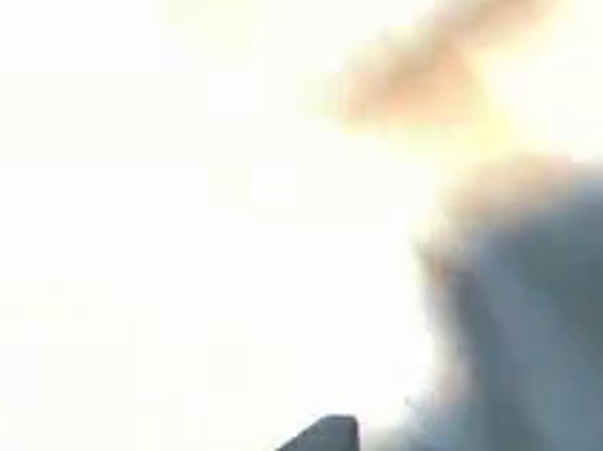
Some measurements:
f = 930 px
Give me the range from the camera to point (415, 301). Estimated at 23.4 cm.
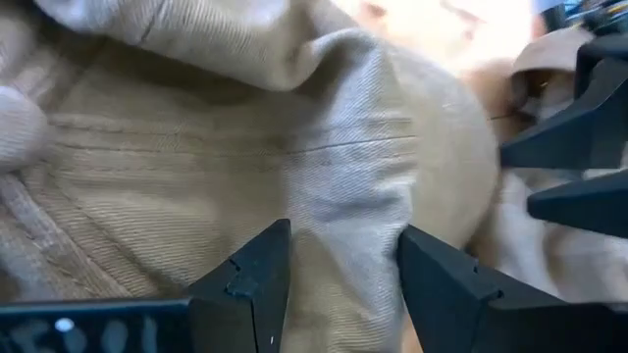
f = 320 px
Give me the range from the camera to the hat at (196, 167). Estimated at 11.2 cm.
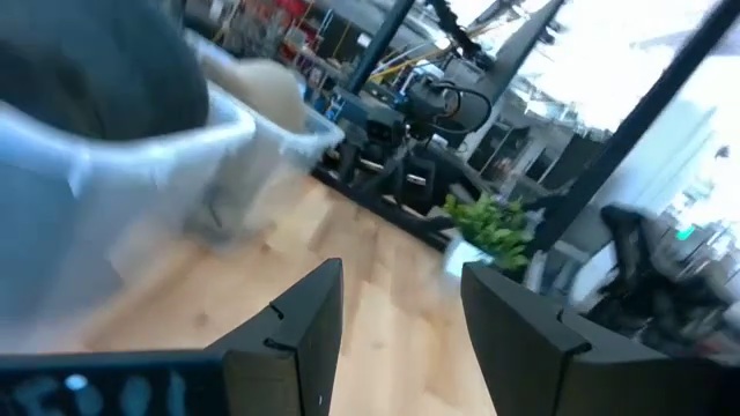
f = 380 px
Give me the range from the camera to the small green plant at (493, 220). Estimated at 55.9 cm.
